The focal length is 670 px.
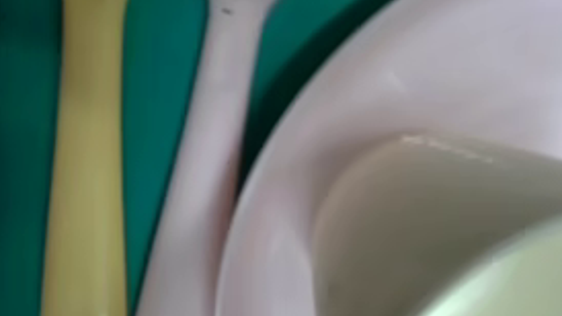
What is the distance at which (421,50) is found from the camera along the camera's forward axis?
16.0cm

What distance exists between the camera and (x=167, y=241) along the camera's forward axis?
0.546 feet

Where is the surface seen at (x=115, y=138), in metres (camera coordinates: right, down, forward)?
(-0.038, -0.004, 0.156)

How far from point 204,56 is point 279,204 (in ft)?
0.13

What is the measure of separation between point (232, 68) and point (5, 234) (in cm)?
7.1

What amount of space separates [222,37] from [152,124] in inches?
1.07

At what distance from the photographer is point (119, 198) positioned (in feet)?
0.53

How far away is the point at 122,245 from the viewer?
164mm

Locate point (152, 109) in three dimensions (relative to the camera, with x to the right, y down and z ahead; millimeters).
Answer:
(-31, -11, 162)

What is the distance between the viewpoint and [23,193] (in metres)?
0.16

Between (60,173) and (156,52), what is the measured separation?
0.119ft

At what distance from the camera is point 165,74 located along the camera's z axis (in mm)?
160

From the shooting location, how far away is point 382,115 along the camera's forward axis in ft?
0.54

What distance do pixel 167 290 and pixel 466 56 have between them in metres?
0.09

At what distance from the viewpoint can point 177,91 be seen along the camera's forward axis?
16.2 cm

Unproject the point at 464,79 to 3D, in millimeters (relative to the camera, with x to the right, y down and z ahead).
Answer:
(44, -19, 166)

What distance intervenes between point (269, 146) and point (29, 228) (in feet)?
0.21

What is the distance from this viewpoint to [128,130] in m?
0.16
